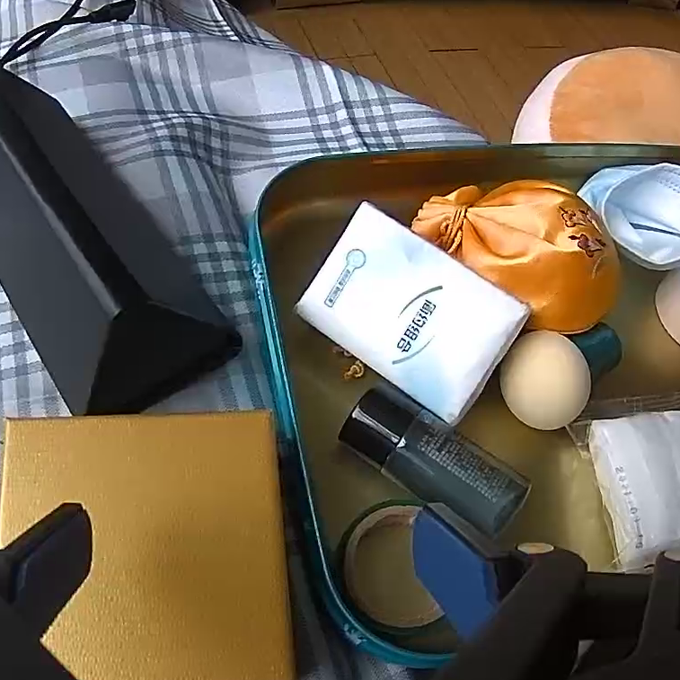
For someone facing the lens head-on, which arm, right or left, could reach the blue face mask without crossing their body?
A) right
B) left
B)
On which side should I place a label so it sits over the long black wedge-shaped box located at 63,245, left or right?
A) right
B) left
B)
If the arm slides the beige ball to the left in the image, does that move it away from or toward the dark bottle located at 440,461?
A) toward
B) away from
A)
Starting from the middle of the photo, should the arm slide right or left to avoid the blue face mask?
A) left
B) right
A)
